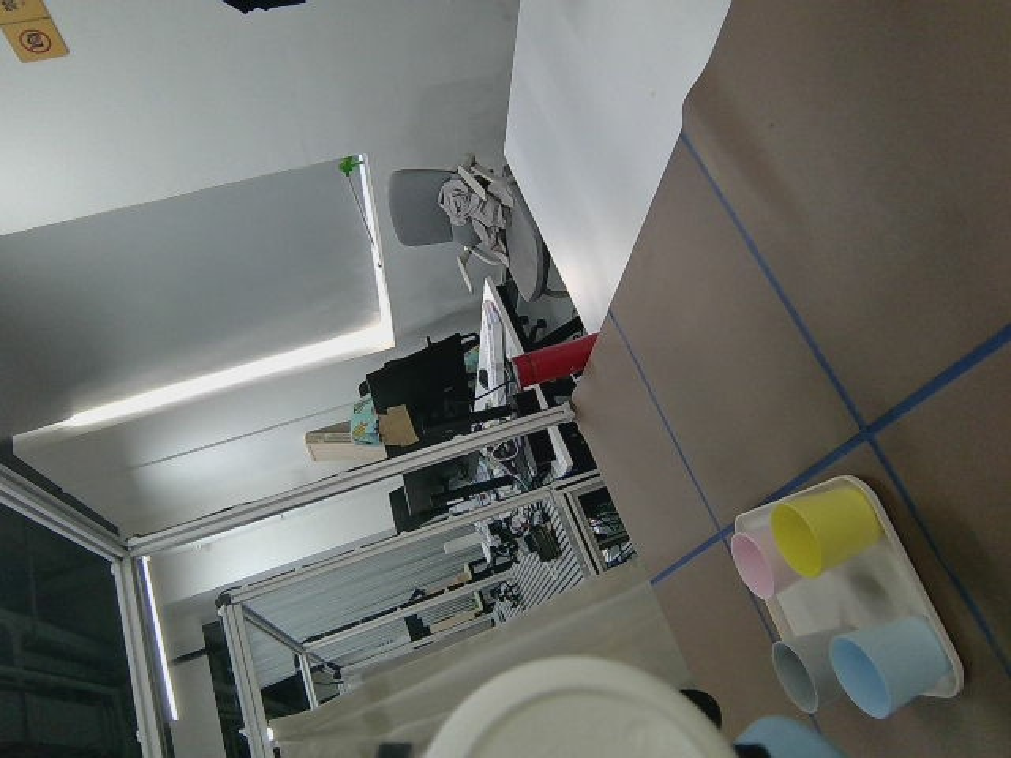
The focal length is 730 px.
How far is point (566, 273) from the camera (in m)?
1.64
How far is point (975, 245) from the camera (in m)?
0.53
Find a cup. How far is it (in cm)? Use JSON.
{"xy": [886, 664], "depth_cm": 65.3}
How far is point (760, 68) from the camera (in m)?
0.69
